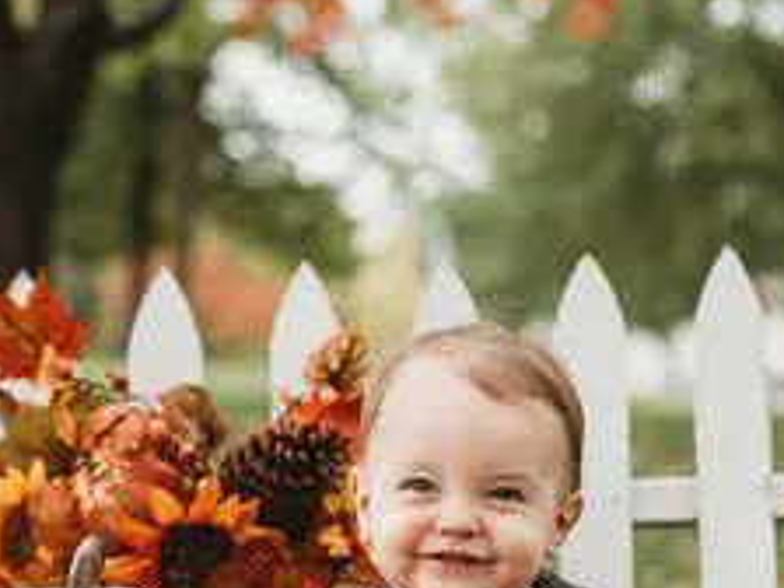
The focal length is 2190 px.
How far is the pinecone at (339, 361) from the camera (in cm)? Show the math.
Edge pixels: (342, 326), (342, 396)
Actual span ≈ 9.6 cm
Span in pixels = 396 - 326 = 70 px
Distance from the camera = focal length · actual span / span in pixels = 2190 · 9.6 / 70 = 300.3 cm
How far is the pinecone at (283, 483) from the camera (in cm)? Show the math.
Edge pixels: (219, 477), (347, 477)
Actual span ≈ 17.3 cm
Span in pixels = 347 - 219 = 128 px
Distance from the camera = focal length · actual span / span in pixels = 2190 · 17.3 / 128 = 296.0 cm
